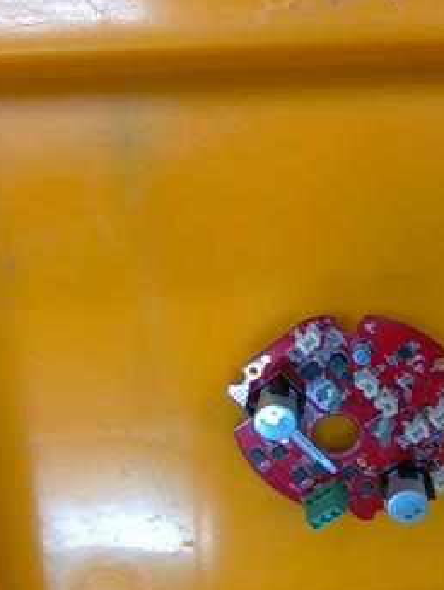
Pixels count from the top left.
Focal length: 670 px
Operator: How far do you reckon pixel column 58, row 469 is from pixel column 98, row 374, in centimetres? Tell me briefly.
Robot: About 4.7 centimetres.
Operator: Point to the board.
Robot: column 356, row 420
